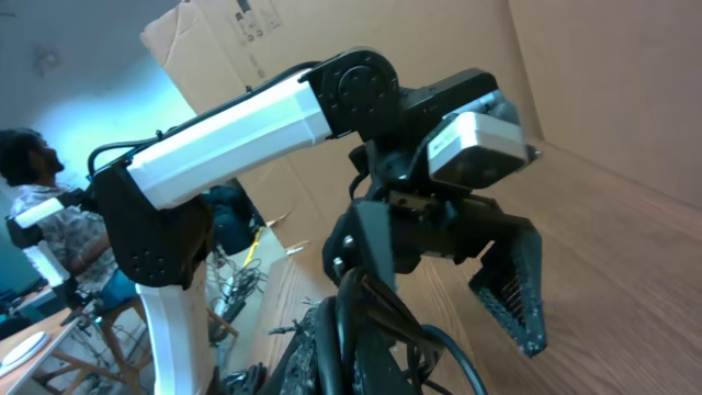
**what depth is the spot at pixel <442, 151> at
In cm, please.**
21.0

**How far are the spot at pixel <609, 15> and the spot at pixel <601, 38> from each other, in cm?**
4.3

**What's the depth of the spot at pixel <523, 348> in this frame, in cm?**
21.7

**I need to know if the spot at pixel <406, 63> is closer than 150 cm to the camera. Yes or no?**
yes

